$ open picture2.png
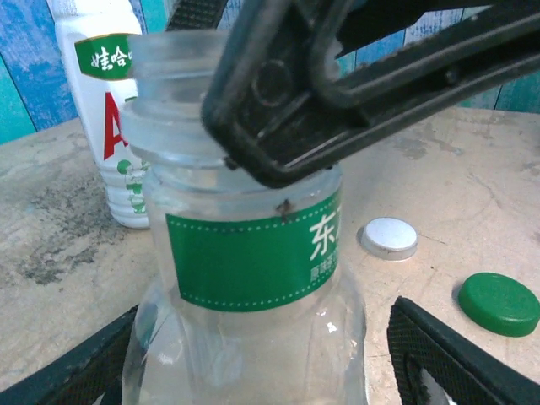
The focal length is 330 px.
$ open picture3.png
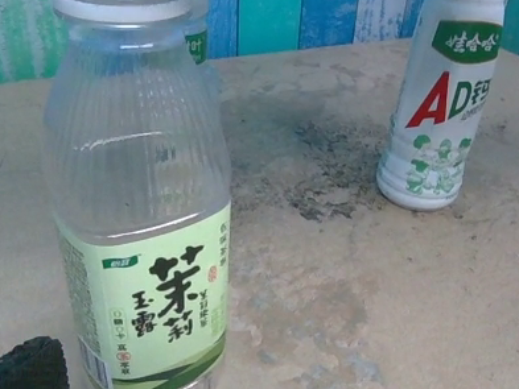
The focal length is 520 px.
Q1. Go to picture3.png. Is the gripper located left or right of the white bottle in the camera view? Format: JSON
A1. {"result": "left"}

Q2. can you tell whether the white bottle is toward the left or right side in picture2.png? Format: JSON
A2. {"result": "left"}

